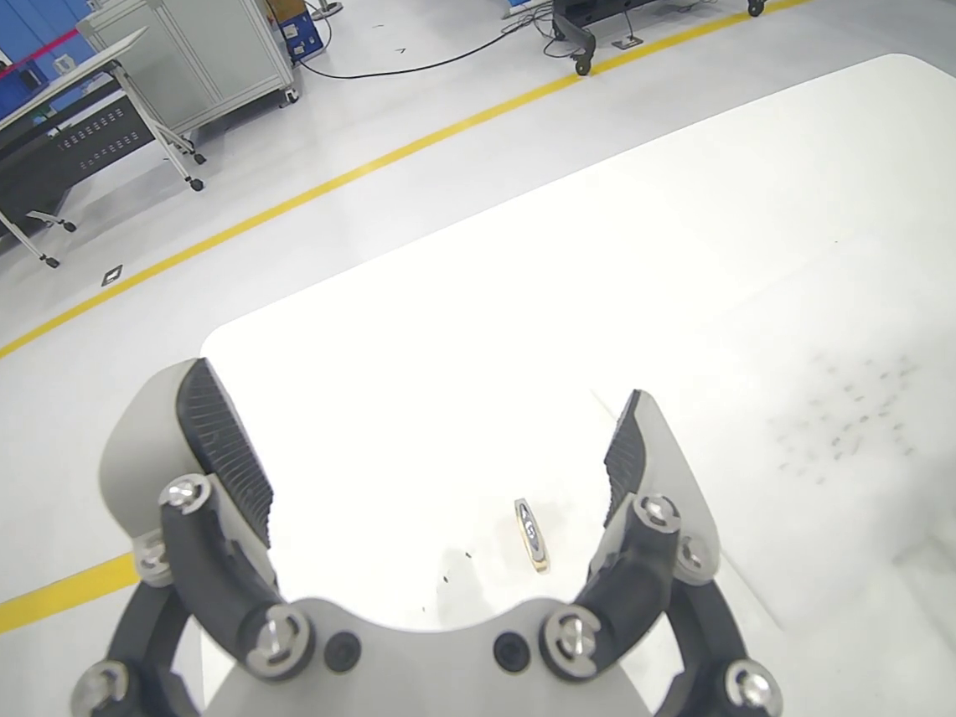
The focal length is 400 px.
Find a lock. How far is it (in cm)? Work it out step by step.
Position in the image: (532, 534)
Edge pixels: (519, 498), (544, 572)
Apparent span = √((544 − 519)² + (572 − 498)²) = 78 px
True span ≈ 5.2 cm
Distance from the camera = focal length × true span / apparent span = 400 × 5.2 / 78 = 26.7 cm
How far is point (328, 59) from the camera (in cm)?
278.7
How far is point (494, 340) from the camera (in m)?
0.382
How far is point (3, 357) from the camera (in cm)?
200.6
